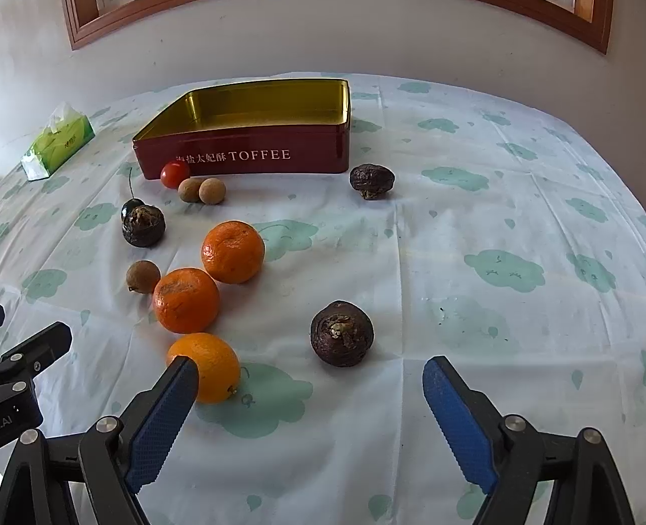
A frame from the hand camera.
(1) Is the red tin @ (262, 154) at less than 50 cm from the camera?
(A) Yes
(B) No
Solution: A
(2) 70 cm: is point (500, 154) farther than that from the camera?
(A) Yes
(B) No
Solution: B
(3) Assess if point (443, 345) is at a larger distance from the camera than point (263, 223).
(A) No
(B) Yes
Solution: A
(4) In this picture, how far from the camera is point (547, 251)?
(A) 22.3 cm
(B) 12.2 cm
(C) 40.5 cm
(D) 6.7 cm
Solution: A
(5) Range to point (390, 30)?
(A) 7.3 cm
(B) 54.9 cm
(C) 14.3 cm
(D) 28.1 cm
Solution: B
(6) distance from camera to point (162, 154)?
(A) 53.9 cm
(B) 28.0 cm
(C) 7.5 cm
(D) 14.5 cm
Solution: B
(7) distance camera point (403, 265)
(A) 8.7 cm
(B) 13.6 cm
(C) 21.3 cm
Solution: C
